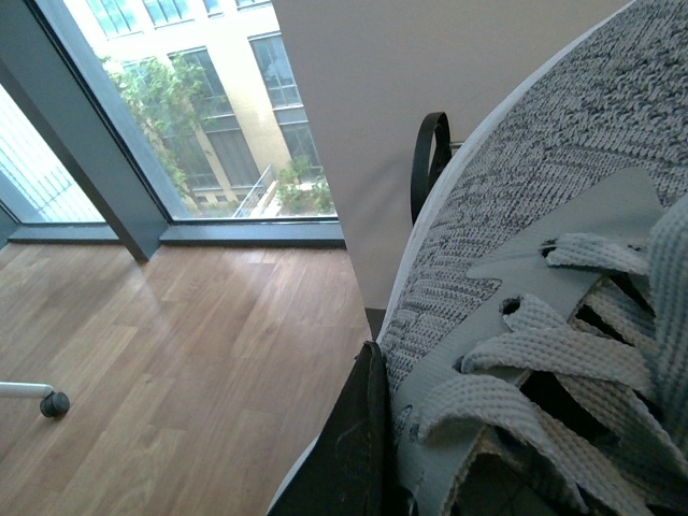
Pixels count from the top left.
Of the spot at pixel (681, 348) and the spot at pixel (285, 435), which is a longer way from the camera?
The spot at pixel (285, 435).
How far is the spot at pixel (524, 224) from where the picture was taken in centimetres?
Roughly 9.0 centimetres.
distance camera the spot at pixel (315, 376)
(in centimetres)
Roughly 92.8 centimetres.
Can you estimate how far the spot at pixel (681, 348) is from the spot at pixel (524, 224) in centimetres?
Roughly 3.6 centimetres.
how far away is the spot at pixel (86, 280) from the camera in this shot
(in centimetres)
Roughly 149.5 centimetres.
